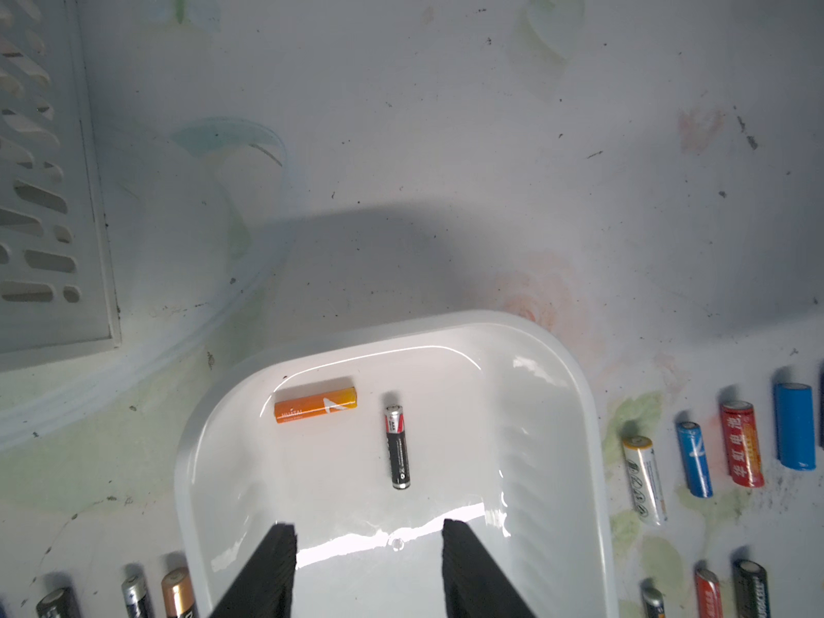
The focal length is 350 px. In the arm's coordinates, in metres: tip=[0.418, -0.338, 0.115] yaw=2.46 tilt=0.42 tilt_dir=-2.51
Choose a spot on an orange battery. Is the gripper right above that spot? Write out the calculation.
Orange battery: pixel (339, 400)
Where the gripper would land: (349, 414)
Gap right in the picture: about -0.006 m
Gap up in the picture: about 0.009 m
Picture right, in the arm's axes = (cos(yaw), sin(yaw)) = (cos(2.46), sin(2.46)) = (-0.777, 0.630)
Picture up, in the arm's axes = (-sin(yaw), cos(yaw)) = (-0.630, -0.777)
Move = gap right * picture right + gap up * picture up = -0.006 * (-0.777, 0.630) + 0.009 * (-0.630, -0.777) = (-0.001, -0.011) m
Target = tip + move = (0.418, -0.338) + (-0.001, -0.011) = (0.417, -0.349) m
Length of the move = sqrt((-0.001)^2 + (-0.011)^2) = 0.011 m
Lined up (within 0.02 m)? 0.011 < 0.02, so yes
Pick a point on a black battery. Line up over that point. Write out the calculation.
Black battery: pixel (748, 571)
Where the gripper would land: (349, 414)
Gap right in the picture: about 0.252 m
Gap up in the picture: about -0.102 m
Picture right, in the arm's axes = (cos(yaw), sin(yaw)) = (cos(2.46), sin(2.46)) = (-0.777, 0.630)
Picture up, in the arm's axes = (-sin(yaw), cos(yaw)) = (-0.630, -0.777)
Move = gap right * picture right + gap up * picture up = 0.252 * (-0.777, 0.630) + (-0.102) * (-0.630, -0.777) = (-0.132, 0.238) m
Target = tip + move = (0.418, -0.338) + (-0.132, 0.238) = (0.286, -0.100) m
Length of the move = sqrt((-0.132)^2 + 0.238^2) = 0.272 m
Lined up to begin with (within 0.02 m)? 0.272 >= 0.02, so no
